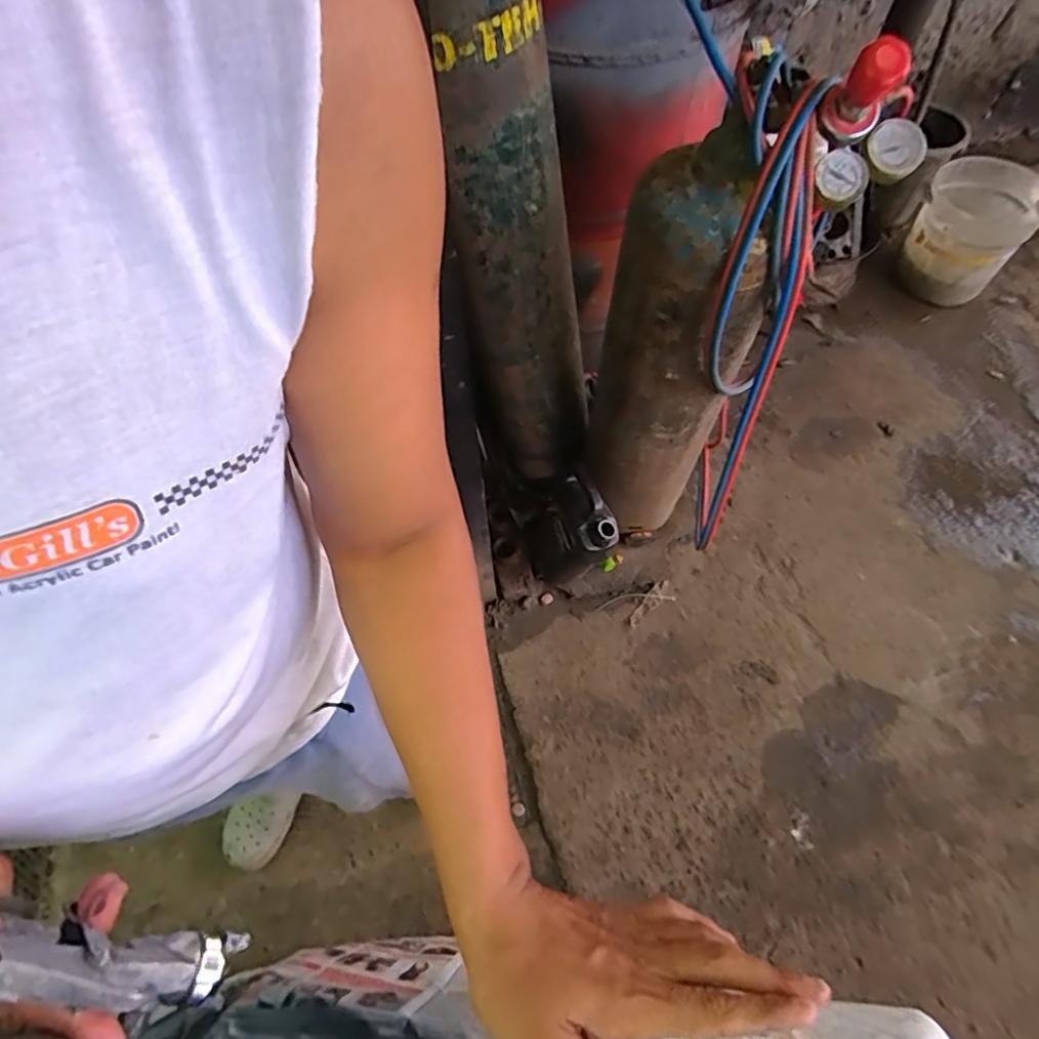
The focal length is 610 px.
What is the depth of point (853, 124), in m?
0.680
